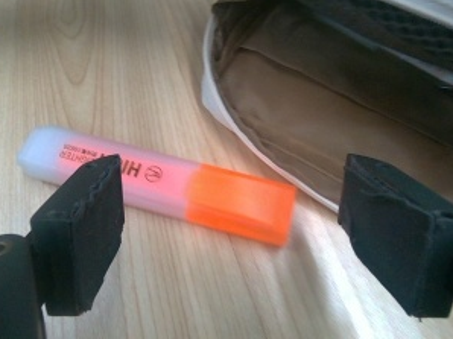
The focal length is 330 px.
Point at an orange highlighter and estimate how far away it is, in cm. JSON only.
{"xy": [236, 202], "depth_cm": 12.8}
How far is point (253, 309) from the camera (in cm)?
12.2
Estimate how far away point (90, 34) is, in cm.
19.5
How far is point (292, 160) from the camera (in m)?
0.140
